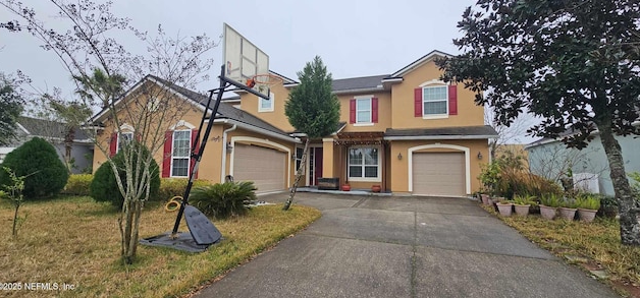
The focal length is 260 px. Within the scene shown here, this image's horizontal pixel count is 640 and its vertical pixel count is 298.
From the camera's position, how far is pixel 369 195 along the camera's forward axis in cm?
1181

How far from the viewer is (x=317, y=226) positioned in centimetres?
594

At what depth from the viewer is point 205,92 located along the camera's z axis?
5730mm

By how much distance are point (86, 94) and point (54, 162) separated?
23.6ft

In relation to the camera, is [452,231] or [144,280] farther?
[452,231]

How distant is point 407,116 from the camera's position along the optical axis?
42.7ft

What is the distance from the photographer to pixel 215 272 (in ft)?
10.9

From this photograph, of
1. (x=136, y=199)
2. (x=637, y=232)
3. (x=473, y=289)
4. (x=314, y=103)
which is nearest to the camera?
(x=473, y=289)

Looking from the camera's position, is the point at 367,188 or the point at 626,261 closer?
the point at 626,261

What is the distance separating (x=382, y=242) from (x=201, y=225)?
322cm

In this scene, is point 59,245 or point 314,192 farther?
point 314,192

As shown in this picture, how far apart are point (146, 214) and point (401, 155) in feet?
33.3

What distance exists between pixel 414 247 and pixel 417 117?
9.55 meters

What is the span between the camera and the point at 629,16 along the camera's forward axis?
4.21m

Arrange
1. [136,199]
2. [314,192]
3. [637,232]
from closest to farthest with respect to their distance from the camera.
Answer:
[136,199] → [637,232] → [314,192]

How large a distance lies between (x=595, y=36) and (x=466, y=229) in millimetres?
4203

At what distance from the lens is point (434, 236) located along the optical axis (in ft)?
17.1

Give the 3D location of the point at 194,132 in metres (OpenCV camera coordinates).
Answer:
(-4.92, -0.64, 10.19)

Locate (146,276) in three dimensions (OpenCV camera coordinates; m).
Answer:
(-2.09, 1.54, 3.15)

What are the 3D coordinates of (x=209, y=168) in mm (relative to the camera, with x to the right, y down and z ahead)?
(-4162, 733, 9819)

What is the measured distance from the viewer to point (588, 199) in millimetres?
6731

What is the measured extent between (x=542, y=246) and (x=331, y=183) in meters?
9.03

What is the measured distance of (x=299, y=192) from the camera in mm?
12551
